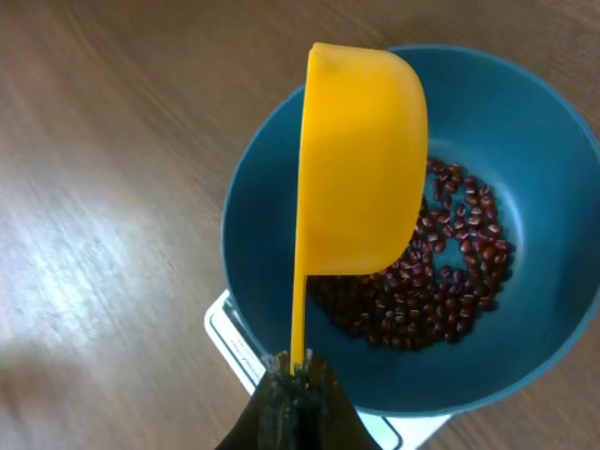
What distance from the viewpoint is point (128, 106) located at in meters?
0.404

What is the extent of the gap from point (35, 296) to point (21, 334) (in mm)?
35

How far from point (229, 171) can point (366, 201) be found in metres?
0.255

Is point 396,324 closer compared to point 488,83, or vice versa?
point 488,83

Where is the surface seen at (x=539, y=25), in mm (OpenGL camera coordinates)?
(172, 143, -285)

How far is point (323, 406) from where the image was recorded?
6.6cm

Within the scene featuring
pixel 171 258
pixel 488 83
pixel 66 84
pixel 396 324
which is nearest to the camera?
pixel 488 83

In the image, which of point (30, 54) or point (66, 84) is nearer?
point (66, 84)

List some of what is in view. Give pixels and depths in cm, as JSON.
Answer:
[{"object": "bowl", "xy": [546, 138], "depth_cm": 17.8}, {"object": "scoop", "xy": [361, 149], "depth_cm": 9.8}, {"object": "beans", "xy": [446, 281], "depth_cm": 21.9}]

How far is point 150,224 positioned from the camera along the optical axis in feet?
1.159

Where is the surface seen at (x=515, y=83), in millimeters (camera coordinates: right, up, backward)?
(97, 64, -180)

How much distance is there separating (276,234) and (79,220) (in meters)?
0.245

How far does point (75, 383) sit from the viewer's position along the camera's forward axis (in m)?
0.336

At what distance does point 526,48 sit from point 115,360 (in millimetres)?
392

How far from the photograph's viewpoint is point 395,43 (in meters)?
0.321

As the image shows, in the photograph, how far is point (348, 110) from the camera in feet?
0.321

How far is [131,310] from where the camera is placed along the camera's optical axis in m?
0.336

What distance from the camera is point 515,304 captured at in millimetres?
200
